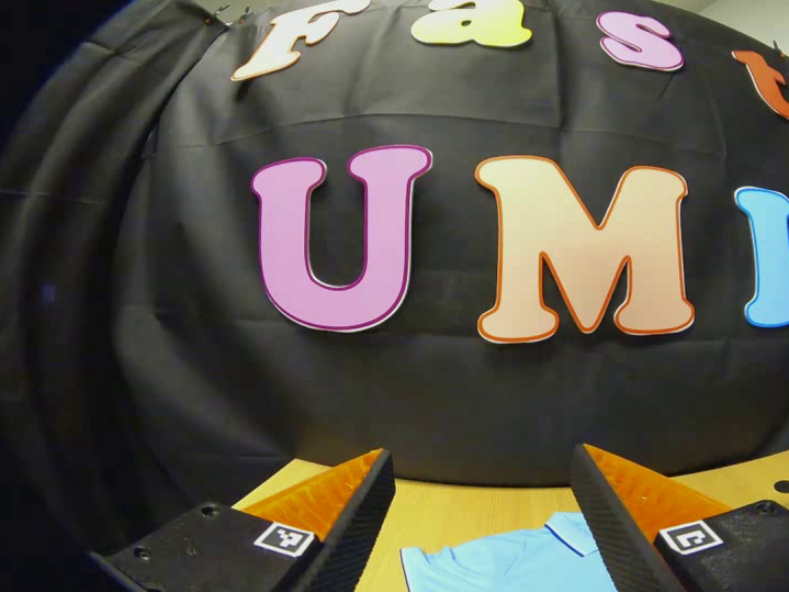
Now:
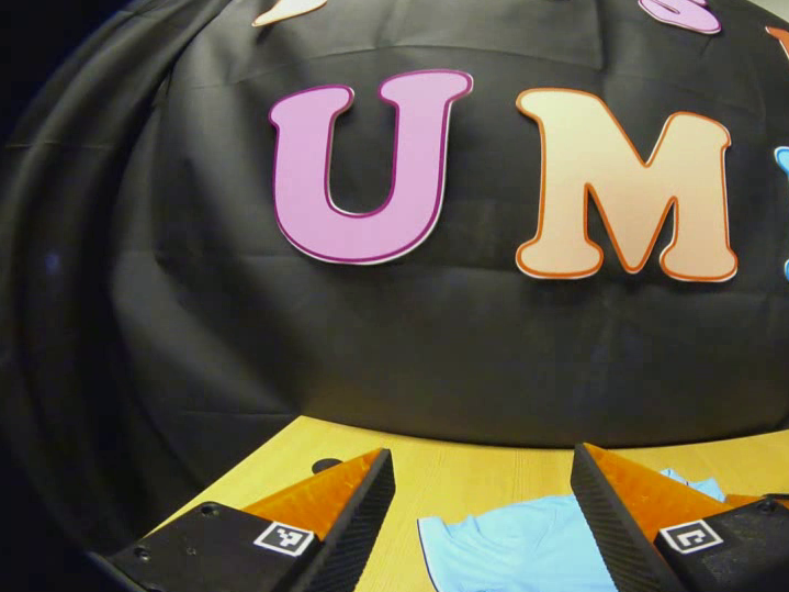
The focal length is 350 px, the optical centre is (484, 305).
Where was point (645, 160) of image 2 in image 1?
[599, 223]
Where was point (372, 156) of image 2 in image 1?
[346, 230]
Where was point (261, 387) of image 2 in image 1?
[258, 432]
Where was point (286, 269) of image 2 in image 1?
[276, 332]
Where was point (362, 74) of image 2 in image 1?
[333, 145]
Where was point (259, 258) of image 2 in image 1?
[250, 322]
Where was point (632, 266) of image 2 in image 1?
[587, 326]
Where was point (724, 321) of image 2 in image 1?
[682, 367]
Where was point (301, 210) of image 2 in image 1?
[285, 280]
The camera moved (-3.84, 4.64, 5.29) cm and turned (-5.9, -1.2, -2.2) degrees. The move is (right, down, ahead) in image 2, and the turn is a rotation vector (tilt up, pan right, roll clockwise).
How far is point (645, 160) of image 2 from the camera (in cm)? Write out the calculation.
In image 1: (599, 223)
Lens distortion: too large to triangulate
Estimated depth ≈ 41.5 cm
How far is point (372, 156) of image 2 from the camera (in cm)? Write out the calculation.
In image 1: (346, 230)
Lens distortion: too large to triangulate
Estimated depth ≈ 42.8 cm
